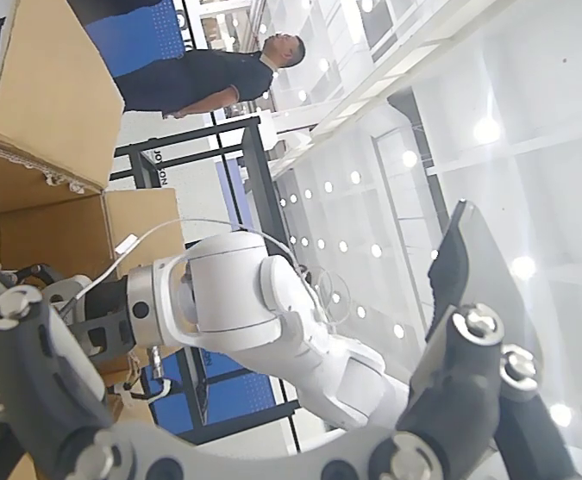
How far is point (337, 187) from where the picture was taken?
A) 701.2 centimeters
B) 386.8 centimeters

A) 701.2 centimeters

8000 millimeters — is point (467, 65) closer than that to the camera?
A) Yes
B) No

A) Yes

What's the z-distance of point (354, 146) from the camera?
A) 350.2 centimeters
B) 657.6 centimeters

B) 657.6 centimeters

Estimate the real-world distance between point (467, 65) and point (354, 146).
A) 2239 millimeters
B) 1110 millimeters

A) 2239 millimeters

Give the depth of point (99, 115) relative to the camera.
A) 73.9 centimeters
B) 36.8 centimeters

B) 36.8 centimeters

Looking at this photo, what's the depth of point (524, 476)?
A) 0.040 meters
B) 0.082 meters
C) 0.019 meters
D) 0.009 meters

B) 0.082 meters

